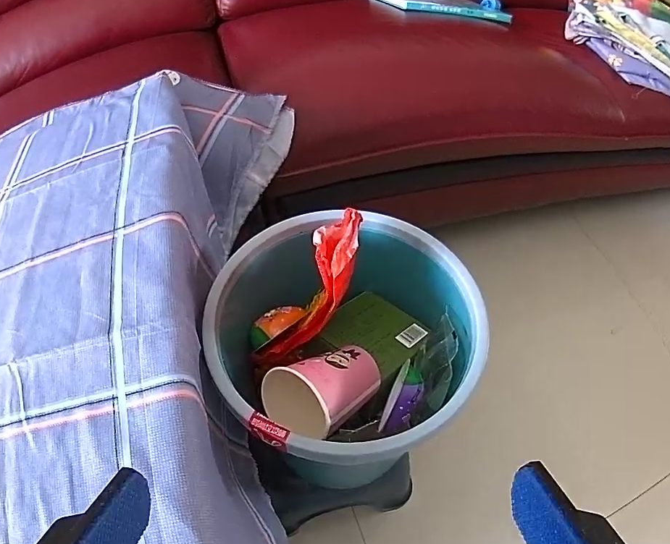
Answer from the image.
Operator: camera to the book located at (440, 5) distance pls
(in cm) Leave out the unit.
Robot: 82.9
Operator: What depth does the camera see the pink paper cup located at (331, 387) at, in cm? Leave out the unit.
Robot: 32.8
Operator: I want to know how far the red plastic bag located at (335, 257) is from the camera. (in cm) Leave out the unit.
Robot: 32.9
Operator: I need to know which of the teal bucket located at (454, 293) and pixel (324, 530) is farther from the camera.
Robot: pixel (324, 530)
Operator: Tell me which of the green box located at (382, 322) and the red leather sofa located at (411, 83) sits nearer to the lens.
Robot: green box
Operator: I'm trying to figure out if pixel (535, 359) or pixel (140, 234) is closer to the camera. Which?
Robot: pixel (140, 234)
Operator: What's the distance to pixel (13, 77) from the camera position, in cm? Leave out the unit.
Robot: 78.4
